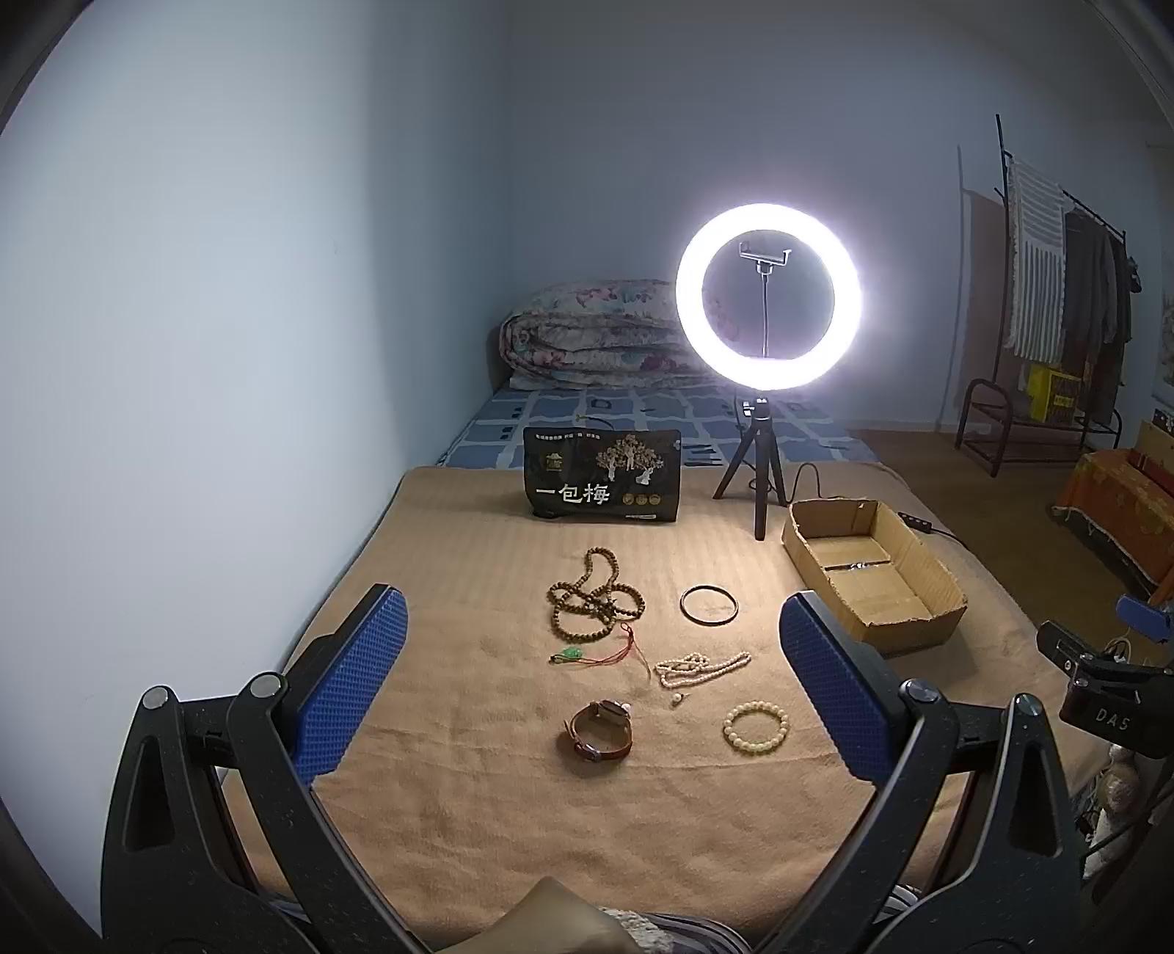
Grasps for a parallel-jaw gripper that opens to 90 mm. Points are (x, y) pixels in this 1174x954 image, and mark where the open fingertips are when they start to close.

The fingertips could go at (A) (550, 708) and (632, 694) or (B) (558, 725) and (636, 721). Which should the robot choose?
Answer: B

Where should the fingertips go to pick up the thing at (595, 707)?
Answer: [[557, 743], [638, 713]]

